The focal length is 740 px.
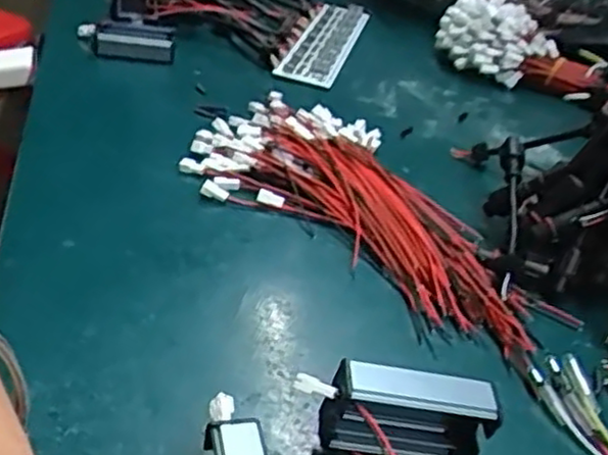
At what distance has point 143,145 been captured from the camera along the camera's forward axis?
405 millimetres

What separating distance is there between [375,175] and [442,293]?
84mm

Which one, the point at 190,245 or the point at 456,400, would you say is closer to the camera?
the point at 456,400

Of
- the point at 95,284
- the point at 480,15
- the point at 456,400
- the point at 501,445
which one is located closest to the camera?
the point at 456,400

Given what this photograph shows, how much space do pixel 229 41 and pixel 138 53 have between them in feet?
0.26

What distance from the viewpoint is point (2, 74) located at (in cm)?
60.3

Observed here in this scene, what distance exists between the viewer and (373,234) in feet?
1.13

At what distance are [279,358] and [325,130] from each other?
161 mm

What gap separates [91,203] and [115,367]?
0.367ft

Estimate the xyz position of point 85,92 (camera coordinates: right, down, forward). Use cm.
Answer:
(-13.4, -8.3, 45.0)

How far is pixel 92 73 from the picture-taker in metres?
0.48

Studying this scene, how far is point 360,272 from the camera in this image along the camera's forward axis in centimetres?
32.9

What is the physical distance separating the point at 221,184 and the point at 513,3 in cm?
29.8

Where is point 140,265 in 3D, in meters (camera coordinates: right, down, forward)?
(-0.070, 0.016, 0.316)

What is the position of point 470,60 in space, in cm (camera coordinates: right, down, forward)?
(11.9, -11.9, 52.5)

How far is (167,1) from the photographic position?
1.813ft

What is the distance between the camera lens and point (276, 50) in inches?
20.17

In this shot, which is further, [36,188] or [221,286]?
[36,188]

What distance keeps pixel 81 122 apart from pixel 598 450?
31.1 centimetres

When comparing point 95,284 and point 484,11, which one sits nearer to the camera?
point 95,284

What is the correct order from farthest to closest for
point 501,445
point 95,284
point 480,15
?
point 480,15, point 95,284, point 501,445

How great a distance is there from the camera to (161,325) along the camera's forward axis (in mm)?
289

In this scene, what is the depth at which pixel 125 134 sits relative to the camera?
413mm
